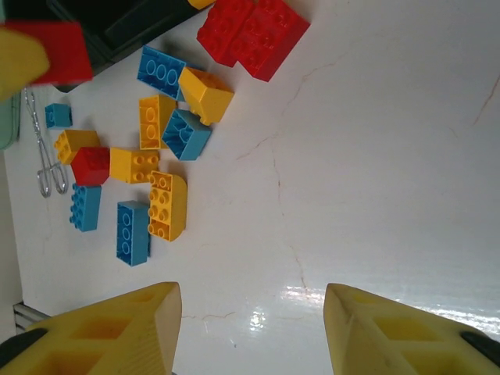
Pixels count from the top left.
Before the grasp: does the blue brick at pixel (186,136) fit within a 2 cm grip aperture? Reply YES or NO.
NO.
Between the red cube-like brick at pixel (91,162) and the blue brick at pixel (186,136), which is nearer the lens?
The blue brick.
